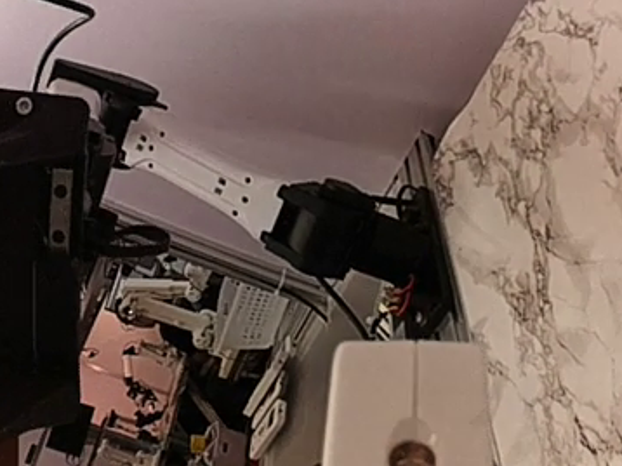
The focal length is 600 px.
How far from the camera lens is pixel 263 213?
1.811ft

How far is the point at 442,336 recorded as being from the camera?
500mm

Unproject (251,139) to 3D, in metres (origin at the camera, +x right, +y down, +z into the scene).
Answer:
(-0.077, -0.118, 0.759)

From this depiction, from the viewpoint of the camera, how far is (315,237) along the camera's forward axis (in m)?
0.537

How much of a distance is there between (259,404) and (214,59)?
54.8cm

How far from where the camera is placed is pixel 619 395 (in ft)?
0.904

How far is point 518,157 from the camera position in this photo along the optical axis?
0.478m

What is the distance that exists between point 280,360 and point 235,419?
7.489 feet

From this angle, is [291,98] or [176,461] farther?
[176,461]

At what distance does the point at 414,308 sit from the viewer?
1.807 ft

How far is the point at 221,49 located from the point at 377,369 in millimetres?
673

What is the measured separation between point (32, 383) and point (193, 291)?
3.943 feet

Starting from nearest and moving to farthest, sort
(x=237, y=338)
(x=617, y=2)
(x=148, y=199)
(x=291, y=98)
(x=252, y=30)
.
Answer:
(x=617, y=2) < (x=252, y=30) < (x=291, y=98) < (x=148, y=199) < (x=237, y=338)

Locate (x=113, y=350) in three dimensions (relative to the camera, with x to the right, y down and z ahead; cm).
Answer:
(-137.6, 81.9, 398.2)

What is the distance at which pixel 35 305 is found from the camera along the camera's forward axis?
0.794 feet

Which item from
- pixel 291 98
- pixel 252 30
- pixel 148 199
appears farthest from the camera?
pixel 148 199

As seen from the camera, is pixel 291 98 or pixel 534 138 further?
pixel 291 98

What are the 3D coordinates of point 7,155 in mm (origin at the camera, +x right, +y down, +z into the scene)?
(-103, -24, 184)

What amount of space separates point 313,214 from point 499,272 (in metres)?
0.174

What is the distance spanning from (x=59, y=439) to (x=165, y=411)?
715 mm

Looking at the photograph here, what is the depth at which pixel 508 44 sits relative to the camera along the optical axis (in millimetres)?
578

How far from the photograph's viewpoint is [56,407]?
226 millimetres

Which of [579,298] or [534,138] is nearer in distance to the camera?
[579,298]
